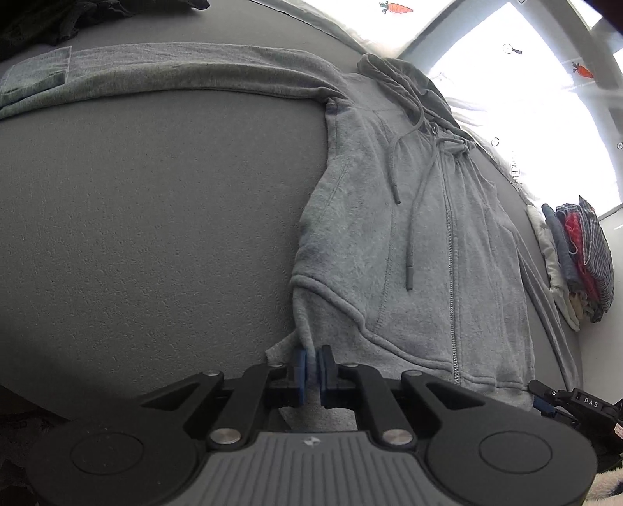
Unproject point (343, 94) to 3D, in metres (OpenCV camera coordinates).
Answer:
(0.040, -0.226, 0.294)

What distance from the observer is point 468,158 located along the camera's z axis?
0.467 meters

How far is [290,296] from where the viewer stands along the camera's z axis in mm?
186

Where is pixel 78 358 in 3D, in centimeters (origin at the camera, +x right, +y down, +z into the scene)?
(-11.9, 3.8, 11.0)

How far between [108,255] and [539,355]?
1.896 feet

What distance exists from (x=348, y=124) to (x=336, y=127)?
0.014m

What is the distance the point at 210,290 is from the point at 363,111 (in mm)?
289

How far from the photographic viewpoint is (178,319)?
14.6 centimetres

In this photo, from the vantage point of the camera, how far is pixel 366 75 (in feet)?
1.324

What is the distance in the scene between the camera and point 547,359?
1.291 ft

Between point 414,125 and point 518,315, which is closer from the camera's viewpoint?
point 518,315

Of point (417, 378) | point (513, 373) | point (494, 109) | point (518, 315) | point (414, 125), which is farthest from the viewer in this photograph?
point (494, 109)

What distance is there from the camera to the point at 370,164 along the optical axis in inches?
9.75

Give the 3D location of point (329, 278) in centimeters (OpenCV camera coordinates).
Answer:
(1.2, -0.3, 17.9)

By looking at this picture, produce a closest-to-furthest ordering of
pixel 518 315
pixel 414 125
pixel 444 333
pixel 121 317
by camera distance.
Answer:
pixel 121 317 → pixel 444 333 → pixel 518 315 → pixel 414 125

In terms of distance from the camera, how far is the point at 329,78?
31.8cm

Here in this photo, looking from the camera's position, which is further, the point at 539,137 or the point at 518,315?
the point at 539,137

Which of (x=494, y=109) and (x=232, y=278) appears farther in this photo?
(x=494, y=109)

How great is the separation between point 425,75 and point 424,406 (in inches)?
26.99

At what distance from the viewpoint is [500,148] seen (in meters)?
0.618

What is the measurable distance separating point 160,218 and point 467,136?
611 millimetres

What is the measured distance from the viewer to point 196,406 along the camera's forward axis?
0.231ft

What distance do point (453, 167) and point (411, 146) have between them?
0.351ft
